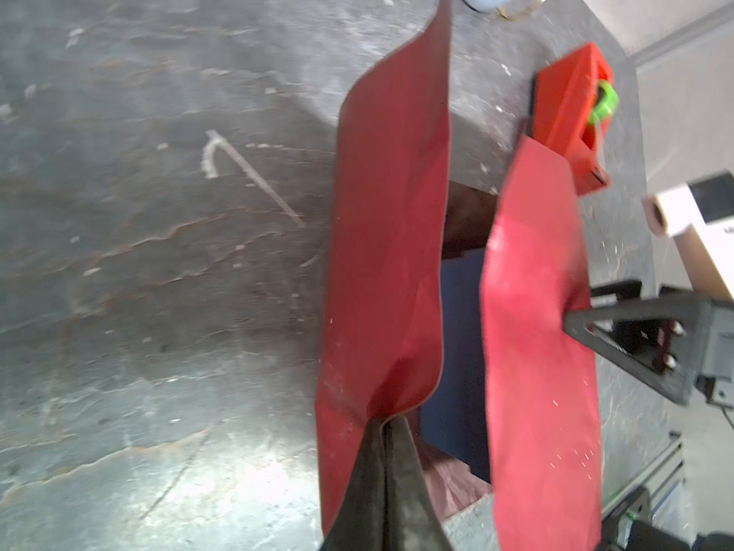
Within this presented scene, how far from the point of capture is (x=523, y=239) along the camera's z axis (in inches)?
7.37

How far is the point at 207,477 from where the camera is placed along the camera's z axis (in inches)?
6.63

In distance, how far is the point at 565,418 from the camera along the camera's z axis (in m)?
0.214

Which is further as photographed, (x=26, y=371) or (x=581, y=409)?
(x=581, y=409)

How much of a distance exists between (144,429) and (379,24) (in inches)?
11.67

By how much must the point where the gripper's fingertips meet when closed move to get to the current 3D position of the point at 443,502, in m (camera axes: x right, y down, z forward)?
(0.055, 0.119, 0.148)

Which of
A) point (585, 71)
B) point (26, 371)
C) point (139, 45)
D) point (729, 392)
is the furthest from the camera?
point (585, 71)

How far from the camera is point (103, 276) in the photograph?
0.494 feet

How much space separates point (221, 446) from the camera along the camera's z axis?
0.172 metres

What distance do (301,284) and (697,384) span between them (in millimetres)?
274

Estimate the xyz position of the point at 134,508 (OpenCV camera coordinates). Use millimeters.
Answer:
(-106, 100, 153)

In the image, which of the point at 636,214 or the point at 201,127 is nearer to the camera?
the point at 201,127

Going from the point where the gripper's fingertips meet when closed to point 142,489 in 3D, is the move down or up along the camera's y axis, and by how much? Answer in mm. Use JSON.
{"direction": "down", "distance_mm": 46}

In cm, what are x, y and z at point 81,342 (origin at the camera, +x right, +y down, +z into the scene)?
(-12.6, 2.7, 14.6)

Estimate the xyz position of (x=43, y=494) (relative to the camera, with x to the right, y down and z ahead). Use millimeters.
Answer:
(-132, 84, 139)

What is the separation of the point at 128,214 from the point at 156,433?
0.100m

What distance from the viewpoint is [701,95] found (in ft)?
1.779

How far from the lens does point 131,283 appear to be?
0.156 metres

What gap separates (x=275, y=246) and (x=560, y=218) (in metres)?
0.202

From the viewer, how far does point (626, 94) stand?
548mm

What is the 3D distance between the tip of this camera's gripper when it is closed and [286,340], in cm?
11.0

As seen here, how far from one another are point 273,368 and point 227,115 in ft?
0.459

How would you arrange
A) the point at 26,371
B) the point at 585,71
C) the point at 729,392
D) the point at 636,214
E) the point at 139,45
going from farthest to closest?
the point at 636,214
the point at 585,71
the point at 729,392
the point at 139,45
the point at 26,371

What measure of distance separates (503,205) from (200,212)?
0.171m

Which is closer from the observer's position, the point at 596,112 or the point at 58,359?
the point at 58,359

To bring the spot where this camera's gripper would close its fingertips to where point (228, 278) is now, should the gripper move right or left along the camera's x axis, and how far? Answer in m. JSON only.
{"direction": "left", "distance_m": 0.082}

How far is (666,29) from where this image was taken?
0.551m
